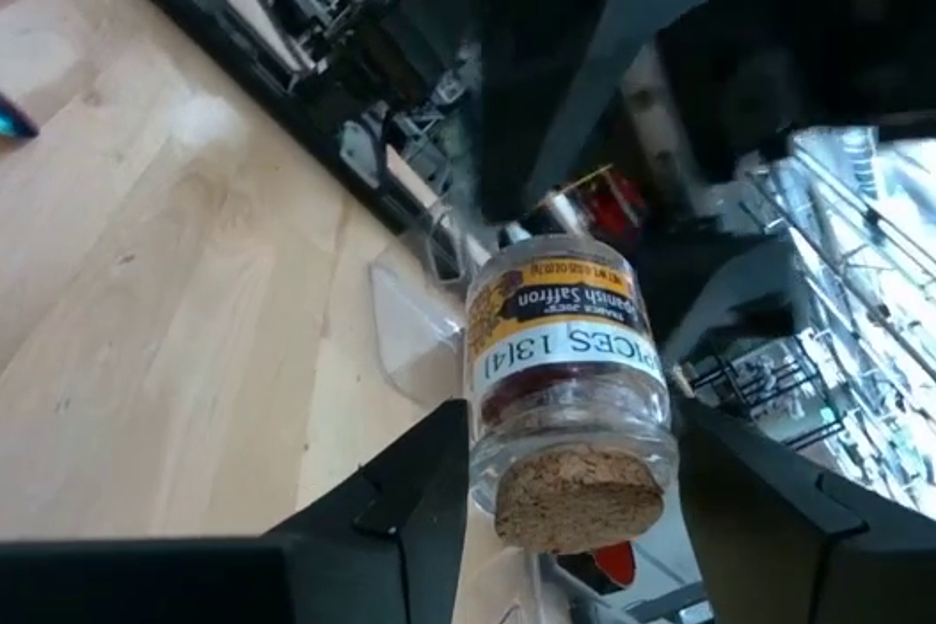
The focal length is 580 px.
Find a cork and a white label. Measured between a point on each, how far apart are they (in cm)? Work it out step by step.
Cork: pixel (578, 504), depth: about 9.3 cm
White label: pixel (574, 340), depth: about 10.1 cm
Difference across the image: about 2.6 cm
Depth difference = 10.1 - 9.3 = 0.8 cm
Straight-line distance = sqrt(difference across the image^2 + depth difference^2) = sqrt(2.6^2 + 0.8^2) = 2.7 cm
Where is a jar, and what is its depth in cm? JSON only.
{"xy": [571, 411], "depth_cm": 9.3}
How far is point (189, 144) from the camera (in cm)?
38.1
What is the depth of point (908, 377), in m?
4.398
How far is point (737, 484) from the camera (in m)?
0.078
